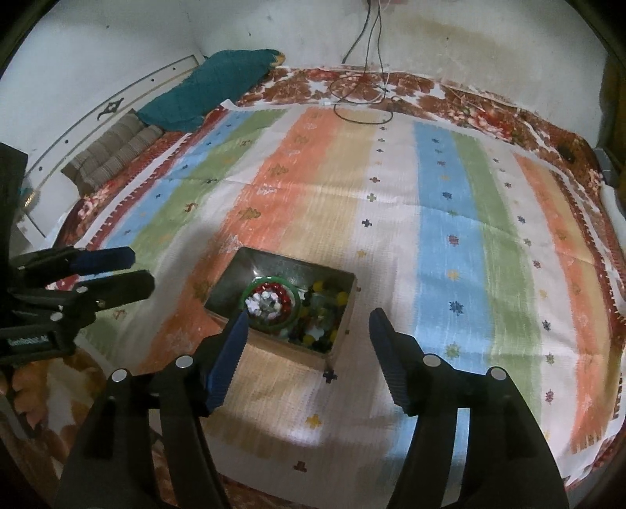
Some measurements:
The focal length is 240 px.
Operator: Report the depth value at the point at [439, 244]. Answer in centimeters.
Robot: 32.6
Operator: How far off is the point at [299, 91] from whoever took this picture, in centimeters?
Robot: 73.5
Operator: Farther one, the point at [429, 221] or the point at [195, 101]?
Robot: point at [195, 101]
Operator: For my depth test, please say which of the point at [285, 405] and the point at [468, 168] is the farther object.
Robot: point at [468, 168]
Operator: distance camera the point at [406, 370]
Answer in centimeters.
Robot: 7.0
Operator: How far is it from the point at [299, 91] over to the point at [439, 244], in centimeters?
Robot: 75.5
